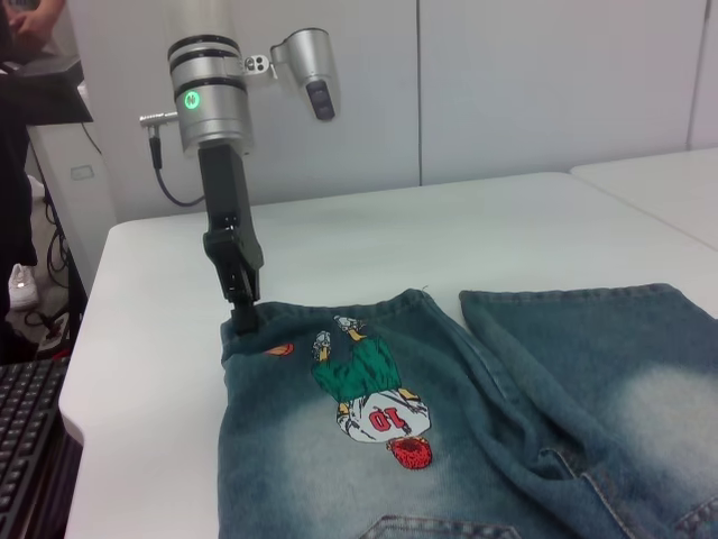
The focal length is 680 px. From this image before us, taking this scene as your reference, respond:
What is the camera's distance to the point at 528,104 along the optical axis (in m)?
0.863

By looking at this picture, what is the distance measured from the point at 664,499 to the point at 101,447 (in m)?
0.343

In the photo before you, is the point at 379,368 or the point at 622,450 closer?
the point at 622,450

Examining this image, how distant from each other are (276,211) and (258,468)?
46.5cm

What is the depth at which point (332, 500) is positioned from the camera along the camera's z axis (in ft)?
1.273

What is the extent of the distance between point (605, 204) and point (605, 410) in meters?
0.388

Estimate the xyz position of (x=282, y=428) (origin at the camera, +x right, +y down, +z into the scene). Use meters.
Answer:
(-0.055, 0.104, 0.449)

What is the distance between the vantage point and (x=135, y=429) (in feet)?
1.520

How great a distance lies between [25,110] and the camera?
157.9 centimetres

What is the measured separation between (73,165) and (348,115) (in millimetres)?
1024

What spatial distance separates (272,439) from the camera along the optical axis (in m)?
0.441

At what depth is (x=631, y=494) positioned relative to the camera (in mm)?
360

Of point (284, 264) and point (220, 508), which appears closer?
point (220, 508)

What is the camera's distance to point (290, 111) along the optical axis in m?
0.816

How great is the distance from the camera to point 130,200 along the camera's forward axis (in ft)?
2.784

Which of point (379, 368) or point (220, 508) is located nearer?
point (220, 508)

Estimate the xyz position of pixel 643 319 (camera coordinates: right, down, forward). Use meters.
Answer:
(0.219, 0.038, 0.540)

